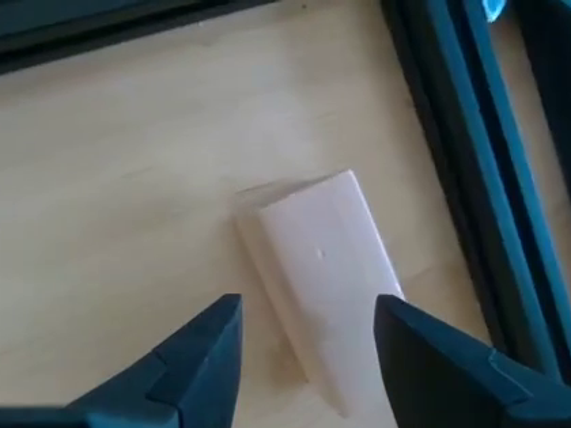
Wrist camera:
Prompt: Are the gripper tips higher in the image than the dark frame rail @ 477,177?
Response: no

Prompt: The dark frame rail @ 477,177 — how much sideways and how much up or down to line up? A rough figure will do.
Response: right 6cm, then up 2cm

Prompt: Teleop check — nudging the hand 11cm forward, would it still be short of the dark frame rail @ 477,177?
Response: no

